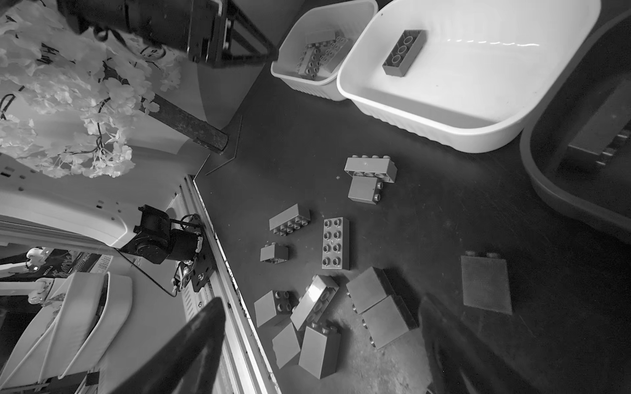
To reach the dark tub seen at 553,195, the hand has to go right.
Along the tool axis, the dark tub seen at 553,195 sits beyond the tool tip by 3 inches.
